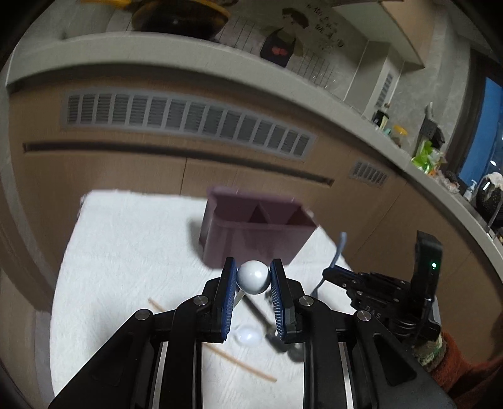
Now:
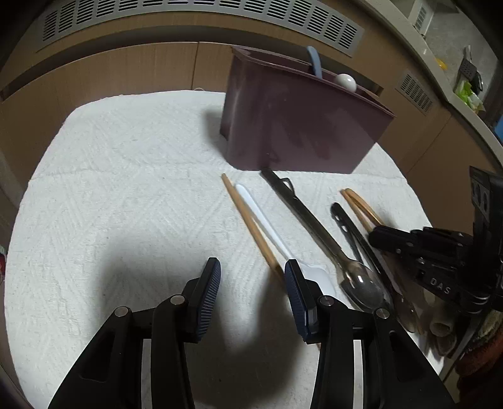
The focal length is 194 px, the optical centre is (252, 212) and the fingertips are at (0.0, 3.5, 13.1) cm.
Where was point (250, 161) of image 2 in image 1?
[217, 262]
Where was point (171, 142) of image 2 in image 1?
[169, 247]
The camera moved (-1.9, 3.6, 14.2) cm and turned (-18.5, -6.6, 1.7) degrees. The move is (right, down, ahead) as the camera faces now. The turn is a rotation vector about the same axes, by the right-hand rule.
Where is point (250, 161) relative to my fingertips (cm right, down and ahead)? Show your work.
Same point in image 1: (217, 262)
Lens distortion: too large to triangulate
Estimated depth ≈ 18.0 cm
Right of the camera ≈ -0.2 cm
Down from the camera ≈ -4.9 cm
From the fingertips = (right, down, depth) - fingertips = (-0.2, -4.9, 18.0) - (0.0, 3.5, 13.1) = (-0.2, -8.4, 4.9) cm
Between the fingers? no
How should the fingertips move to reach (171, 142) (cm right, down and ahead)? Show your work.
Same point in image 1: (169, 247)
Lens distortion: too large to triangulate
Estimated depth ≈ 18.6 cm
Right of the camera ≈ -8.7 cm
Down from the camera ≈ -7.6 cm
From the fingertips = (right, down, depth) - fingertips = (-8.7, -7.6, 18.6) - (0.0, 3.5, 13.1) = (-8.7, -11.1, 5.5) cm
Between the fingers? no
